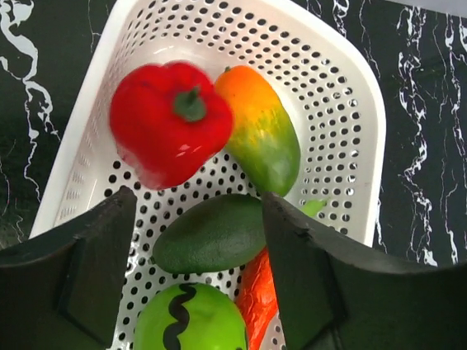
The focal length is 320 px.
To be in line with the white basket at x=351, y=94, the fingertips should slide 12.7 cm to the right.
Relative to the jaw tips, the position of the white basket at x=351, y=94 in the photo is higher.
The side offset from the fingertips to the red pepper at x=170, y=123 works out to 1.9 cm to the left.
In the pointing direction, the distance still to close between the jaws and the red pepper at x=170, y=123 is 5.8 cm.
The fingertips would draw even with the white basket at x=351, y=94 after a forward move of 13.6 cm.
